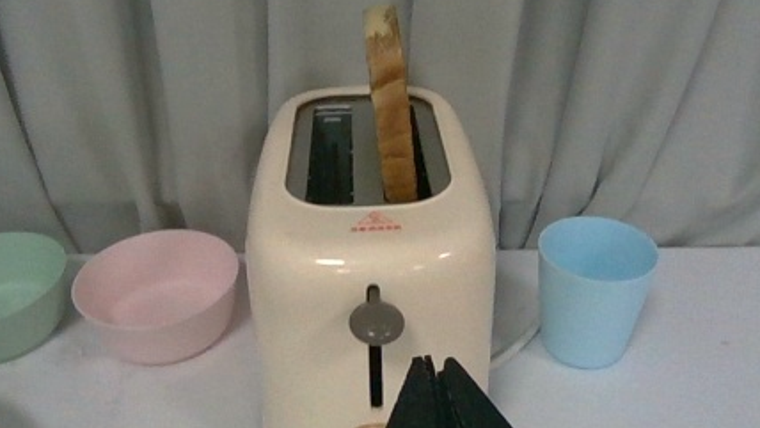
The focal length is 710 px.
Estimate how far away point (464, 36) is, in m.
0.46
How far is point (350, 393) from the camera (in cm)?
35.2
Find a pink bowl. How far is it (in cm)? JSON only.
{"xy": [157, 292], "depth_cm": 54.8}
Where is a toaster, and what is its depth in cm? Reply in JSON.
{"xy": [366, 285], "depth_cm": 32.2}
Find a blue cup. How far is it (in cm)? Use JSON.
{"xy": [599, 261], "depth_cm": 48.6}
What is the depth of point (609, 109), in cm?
49.6
